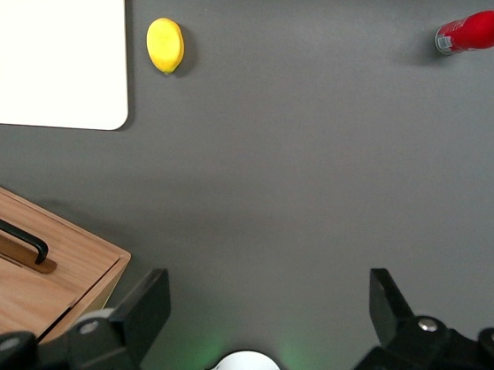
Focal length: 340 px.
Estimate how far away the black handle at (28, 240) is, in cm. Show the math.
Actual span ≈ 7.3 cm
Edges: (9, 223), (45, 257)
Span in the image = √((45 − 9)² + (257 − 223)²) = 50 px
Depth = focal length × actual span ÷ span in the image = 340 × 7.3 ÷ 50 = 49.6 cm
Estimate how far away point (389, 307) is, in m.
0.107
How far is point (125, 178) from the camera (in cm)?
62.7
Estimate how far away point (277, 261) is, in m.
0.673
